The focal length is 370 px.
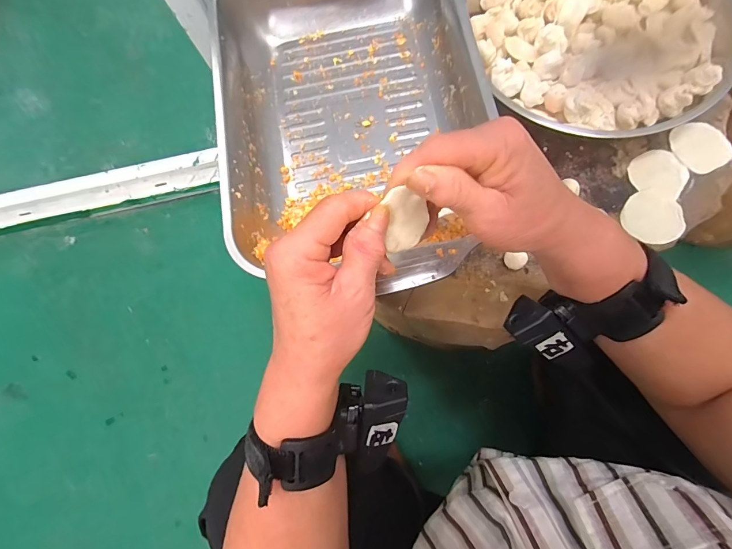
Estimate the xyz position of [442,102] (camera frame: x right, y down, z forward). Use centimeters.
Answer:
(8.4, -18.3, 39.0)

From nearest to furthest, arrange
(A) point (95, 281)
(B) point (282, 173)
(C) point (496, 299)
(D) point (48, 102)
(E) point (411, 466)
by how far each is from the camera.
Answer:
(C) point (496, 299) → (B) point (282, 173) → (E) point (411, 466) → (A) point (95, 281) → (D) point (48, 102)

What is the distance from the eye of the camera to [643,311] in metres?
0.214

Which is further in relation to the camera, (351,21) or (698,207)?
(351,21)

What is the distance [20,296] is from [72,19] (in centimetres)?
76.0

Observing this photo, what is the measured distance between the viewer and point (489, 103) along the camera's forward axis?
31.5 centimetres

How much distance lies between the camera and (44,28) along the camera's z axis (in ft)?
3.466

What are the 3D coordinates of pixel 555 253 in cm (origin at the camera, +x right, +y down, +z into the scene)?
(11.1, -1.2, 20.6)

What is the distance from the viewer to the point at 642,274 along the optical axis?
0.694ft

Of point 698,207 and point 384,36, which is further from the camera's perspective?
point 384,36

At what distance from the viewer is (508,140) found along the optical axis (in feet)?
0.584

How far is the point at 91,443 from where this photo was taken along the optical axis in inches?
28.90

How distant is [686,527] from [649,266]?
0.459 feet

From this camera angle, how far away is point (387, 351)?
27.48 inches

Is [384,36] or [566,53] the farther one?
[384,36]

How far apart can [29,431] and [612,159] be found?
1087mm

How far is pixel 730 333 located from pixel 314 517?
0.289 meters

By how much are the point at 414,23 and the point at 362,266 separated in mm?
372

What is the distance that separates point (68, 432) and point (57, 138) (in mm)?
678

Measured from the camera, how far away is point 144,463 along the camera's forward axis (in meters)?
0.721

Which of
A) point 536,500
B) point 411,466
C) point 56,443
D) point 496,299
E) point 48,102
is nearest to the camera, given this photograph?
point 536,500

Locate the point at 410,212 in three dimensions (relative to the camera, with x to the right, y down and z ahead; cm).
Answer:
(2.7, -3.7, 22.0)

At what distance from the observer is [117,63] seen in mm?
996
